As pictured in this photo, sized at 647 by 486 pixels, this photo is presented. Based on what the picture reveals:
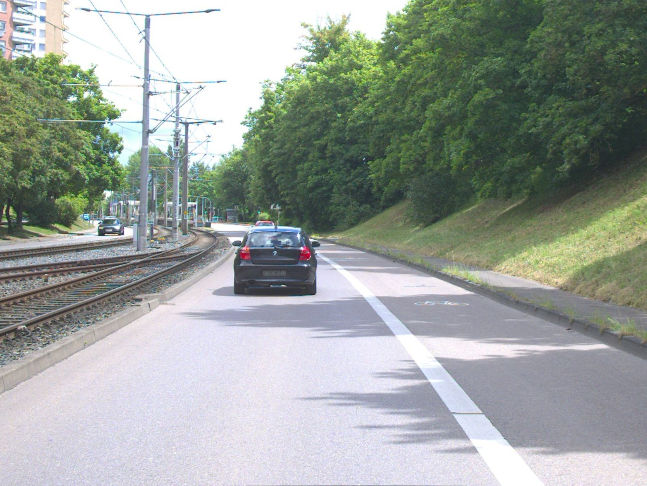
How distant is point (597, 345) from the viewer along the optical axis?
17.1m

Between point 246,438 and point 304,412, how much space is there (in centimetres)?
145

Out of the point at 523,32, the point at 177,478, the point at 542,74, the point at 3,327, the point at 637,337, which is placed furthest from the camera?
the point at 523,32

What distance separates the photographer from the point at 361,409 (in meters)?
11.3

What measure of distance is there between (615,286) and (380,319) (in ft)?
18.9

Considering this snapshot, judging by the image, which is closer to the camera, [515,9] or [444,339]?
[444,339]

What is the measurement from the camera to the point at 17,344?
17168 mm

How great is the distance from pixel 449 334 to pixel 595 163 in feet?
118

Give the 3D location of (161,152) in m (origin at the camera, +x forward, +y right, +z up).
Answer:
(63.05, -7.35, 4.08)

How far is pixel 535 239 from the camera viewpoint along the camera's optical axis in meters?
43.4

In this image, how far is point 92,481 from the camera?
26.8 feet

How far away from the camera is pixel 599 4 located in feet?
143

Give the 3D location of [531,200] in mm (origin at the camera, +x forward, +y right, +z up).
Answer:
(59001, 8876, 1797)

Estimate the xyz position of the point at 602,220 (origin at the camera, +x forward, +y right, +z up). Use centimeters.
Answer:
(3949, 797, 64)

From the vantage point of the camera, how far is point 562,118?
45.7 meters

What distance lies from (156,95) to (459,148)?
570 inches

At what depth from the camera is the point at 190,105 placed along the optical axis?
62697mm

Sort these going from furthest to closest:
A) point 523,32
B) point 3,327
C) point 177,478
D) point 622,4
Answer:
1. point 523,32
2. point 622,4
3. point 3,327
4. point 177,478

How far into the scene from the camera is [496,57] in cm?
5321

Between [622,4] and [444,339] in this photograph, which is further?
[622,4]

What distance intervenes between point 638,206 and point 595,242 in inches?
189

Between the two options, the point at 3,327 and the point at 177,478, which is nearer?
the point at 177,478

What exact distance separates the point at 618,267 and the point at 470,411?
55.6ft
